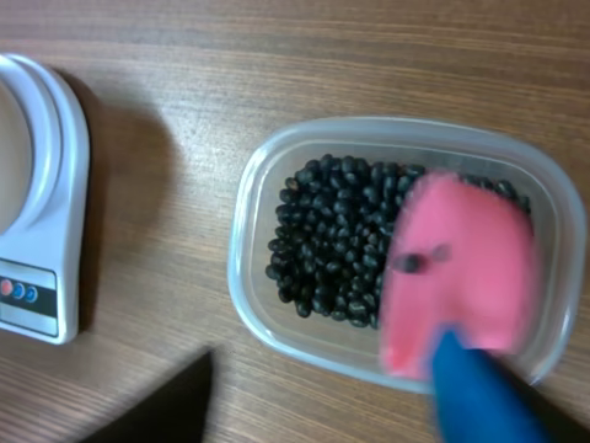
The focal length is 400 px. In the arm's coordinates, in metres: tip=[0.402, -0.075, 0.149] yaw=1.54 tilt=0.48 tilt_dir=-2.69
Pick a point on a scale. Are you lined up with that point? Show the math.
Scale: pixel (19, 272)
Where the gripper would land: (411, 274)
Error right in the image: about -0.307 m
Error up in the image: about -0.007 m
Image right, in the arm's axes = (cos(yaw), sin(yaw)) = (cos(1.54), sin(1.54)) = (0.031, 1.000)
Image up, in the arm's axes = (-sin(yaw), cos(yaw)) = (-1.000, 0.031)
Move = error right * image right + error up * image up = -0.307 * (0.031, 1.000) + (-0.007) * (-1.000, 0.031) = (-0.003, -0.307) m
Target = tip + move = (0.402, -0.075) + (-0.003, -0.307) = (0.399, -0.382) m
Length of the move = sqrt((-0.003)^2 + (-0.307)^2) = 0.307 m
Lined up (within 0.02 m)? 0.307 >= 0.02, so no
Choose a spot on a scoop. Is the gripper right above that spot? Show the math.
Scoop: pixel (481, 271)
Where the gripper would land: (411, 274)
Error right in the image: about 0.036 m
Error up in the image: about 0.014 m
Image right, in the arm's axes = (cos(yaw), sin(yaw)) = (cos(1.54), sin(1.54)) = (0.031, 1.000)
Image up, in the arm's axes = (-sin(yaw), cos(yaw)) = (-1.000, 0.031)
Move = error right * image right + error up * image up = 0.036 * (0.031, 1.000) + 0.014 * (-1.000, 0.031) = (-0.013, 0.036) m
Target = tip + move = (0.402, -0.075) + (-0.013, 0.036) = (0.389, -0.039) m
Length of the move = sqrt((-0.013)^2 + 0.036^2) = 0.038 m
Lined up (within 0.02 m)? 0.038 >= 0.02, so no
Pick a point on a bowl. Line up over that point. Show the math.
Bowl: pixel (440, 145)
Where the gripper would land: (411, 274)
Error right in the image: about 0.019 m
Error up in the image: about 0.068 m
Image right, in the arm's axes = (cos(yaw), sin(yaw)) = (cos(1.54), sin(1.54)) = (0.031, 1.000)
Image up, in the arm's axes = (-sin(yaw), cos(yaw)) = (-1.000, 0.031)
Move = error right * image right + error up * image up = 0.019 * (0.031, 1.000) + 0.068 * (-1.000, 0.031) = (-0.067, 0.021) m
Target = tip + move = (0.402, -0.075) + (-0.067, 0.021) = (0.335, -0.054) m
Length of the move = sqrt((-0.067)^2 + 0.021^2) = 0.070 m
Lined up already (within 0.02 m)? 0.070 >= 0.02, so no
